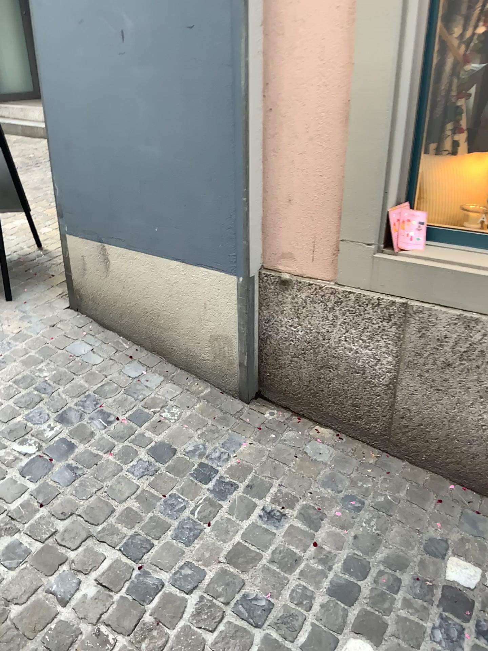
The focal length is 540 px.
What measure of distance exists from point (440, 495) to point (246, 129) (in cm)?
152

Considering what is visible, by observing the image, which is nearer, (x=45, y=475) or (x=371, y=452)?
(x=45, y=475)

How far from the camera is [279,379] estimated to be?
2.35 m

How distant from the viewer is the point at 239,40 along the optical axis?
1.82 meters

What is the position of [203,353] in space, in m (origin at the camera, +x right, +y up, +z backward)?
(-0.18, -0.16, -2.46)

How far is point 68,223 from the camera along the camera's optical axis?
2.65 m

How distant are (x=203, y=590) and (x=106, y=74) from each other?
193 cm

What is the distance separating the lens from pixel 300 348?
2.24 meters

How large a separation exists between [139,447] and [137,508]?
300mm

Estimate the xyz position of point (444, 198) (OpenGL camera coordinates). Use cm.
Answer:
(75, 45, -201)

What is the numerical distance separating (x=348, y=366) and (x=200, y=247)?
77 centimetres

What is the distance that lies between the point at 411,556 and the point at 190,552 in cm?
72

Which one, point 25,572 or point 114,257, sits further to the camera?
point 114,257

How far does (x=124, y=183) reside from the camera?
7.69ft

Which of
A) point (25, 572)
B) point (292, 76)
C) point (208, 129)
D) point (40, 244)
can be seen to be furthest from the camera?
point (40, 244)

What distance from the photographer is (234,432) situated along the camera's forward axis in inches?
88.4

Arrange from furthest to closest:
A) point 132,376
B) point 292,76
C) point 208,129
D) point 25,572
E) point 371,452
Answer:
1. point 132,376
2. point 371,452
3. point 208,129
4. point 292,76
5. point 25,572

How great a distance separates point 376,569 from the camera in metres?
1.72

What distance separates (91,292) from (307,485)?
1.48 m

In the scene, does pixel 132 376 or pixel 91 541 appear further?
pixel 132 376

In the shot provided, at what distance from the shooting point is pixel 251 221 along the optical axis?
211 centimetres

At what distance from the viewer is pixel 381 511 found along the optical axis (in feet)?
6.31

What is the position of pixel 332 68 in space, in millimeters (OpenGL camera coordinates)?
(295, 819, -1772)
